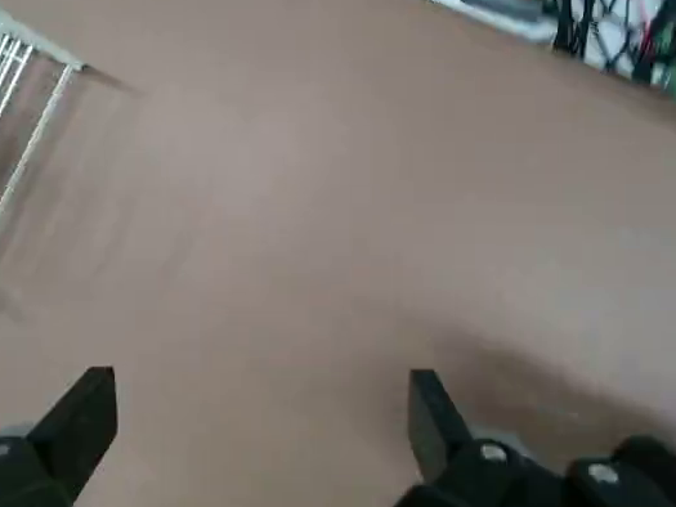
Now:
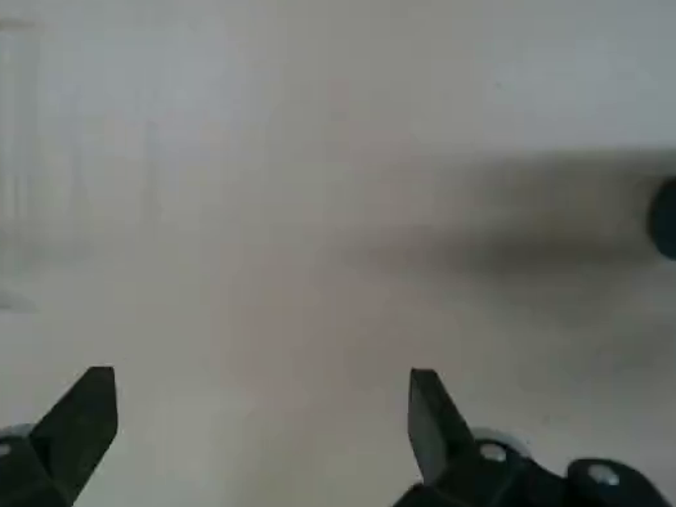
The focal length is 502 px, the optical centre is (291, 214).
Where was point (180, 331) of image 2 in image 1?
[144, 396]
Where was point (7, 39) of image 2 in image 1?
[117, 97]
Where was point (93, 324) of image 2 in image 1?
[71, 358]
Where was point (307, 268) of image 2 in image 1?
[278, 387]
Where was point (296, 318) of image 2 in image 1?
[251, 428]
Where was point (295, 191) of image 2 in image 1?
[296, 315]
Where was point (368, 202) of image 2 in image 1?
[354, 352]
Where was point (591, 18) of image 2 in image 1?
[595, 275]
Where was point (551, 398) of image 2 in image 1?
out of view
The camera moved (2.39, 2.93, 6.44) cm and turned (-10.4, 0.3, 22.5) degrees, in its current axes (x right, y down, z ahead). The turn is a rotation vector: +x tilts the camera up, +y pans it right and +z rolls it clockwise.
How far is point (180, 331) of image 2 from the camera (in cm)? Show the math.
Match in image 1: (144, 396)
Lens distortion: small
Corrected for the turn = (144, 396) rotated by (10.4, -0.3, -22.5) degrees = (209, 340)
Parallax in x = 209 - 180 = 29 px
Pixels from centre = 209 - 291 = -82 px
Depth = (focal length * move right - pixels from centre * move ahead) / parallax = (502 * 2.39 - (-82) * 6.44) / 29 = (1199.78 - (-528.08)) / 29 = 1727.86 / 29 = 59.6 cm
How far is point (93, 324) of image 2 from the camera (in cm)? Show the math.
Match in image 1: (71, 358)
Lens distortion: small
Corrected for the turn = (71, 358) rotated by (10.4, -0.3, -22.5) degrees = (130, 335)
Parallax in x = 130 - 93 = 37 px
Pixels from centre = 130 - 291 = -161 px
Depth = (focal length * move right - pixels from centre * move ahead) / parallax = (502 * 2.39 - (-161) * 6.44) / 37 = (1199.78 - (-1036.84)) / 37 = 2236.62 / 37 = 60.4 cm
